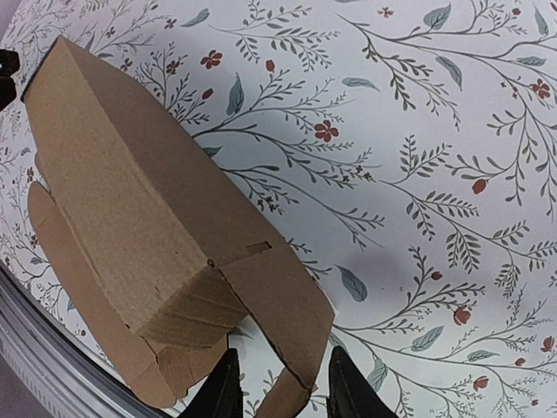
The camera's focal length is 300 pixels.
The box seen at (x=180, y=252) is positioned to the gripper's left.
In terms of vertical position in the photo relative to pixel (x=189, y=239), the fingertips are further down.
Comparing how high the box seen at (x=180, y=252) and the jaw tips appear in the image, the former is higher.
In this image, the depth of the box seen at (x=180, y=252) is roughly 9.5 cm.
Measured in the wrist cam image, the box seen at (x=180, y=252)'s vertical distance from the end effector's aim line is 3.3 cm up.
